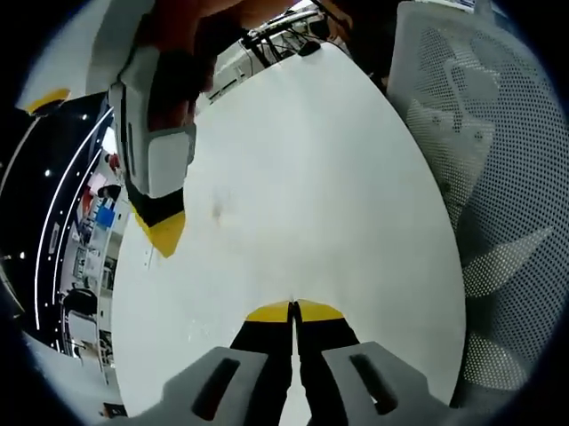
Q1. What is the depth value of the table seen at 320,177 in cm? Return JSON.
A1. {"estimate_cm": 22.1}

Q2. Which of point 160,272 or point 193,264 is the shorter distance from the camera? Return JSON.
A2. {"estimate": "point 193,264"}

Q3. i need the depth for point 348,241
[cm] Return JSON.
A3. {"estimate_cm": 17.2}

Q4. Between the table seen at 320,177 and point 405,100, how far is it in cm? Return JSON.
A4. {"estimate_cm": 16.3}

